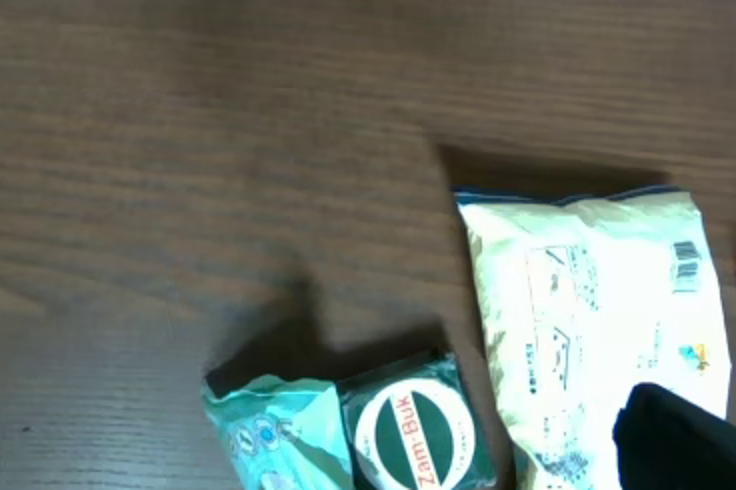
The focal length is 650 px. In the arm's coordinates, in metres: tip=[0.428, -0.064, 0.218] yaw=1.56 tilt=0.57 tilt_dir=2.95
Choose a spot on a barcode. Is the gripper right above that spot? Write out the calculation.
Barcode: pixel (687, 253)
Going straight down, the gripper lands at: (241, 311)
Gap right in the image ≈ 0.200 m
Gap up in the image ≈ 0.030 m
Image right, in the arm's axes = (cos(yaw), sin(yaw)) = (cos(1.56), sin(1.56)) = (0.011, 1.000)
Image up, in the arm's axes = (-sin(yaw), cos(yaw)) = (-1.000, 0.011)
Move = gap right × image right + gap up × image up = 0.200 × (0.011, 1.000) + 0.030 × (-1.000, 0.011) = (-0.028, 0.200) m
Goal = tip + move = (0.428, -0.064) + (-0.028, 0.200) = (0.400, 0.136) m
Length of the move = √((-0.028)² + 0.200²) = 0.202 m
Lined up (within 0.02 m)? 0.202 ≥ 0.02, so no
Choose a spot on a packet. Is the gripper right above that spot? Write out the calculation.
Packet: pixel (599, 293)
Going straight down, the gripper lands at: (241, 311)
Gap right in the image ≈ 0.149 m
Gap up in the image ≈ 0.013 m
Image right, in the arm's axes = (cos(yaw), sin(yaw)) = (cos(1.56), sin(1.56)) = (0.011, 1.000)
Image up, in the arm's axes = (-sin(yaw), cos(yaw)) = (-1.000, 0.011)
Move = gap right × image right + gap up × image up = 0.149 × (0.011, 1.000) + 0.013 × (-1.000, 0.011) = (-0.011, 0.149) m
Goal = tip + move = (0.428, -0.064) + (-0.011, 0.149) = (0.417, 0.085) m
Length of the move = √((-0.011)² + 0.149²) = 0.149 m
Lined up (within 0.02 m)? 0.149 ≥ 0.02, so no
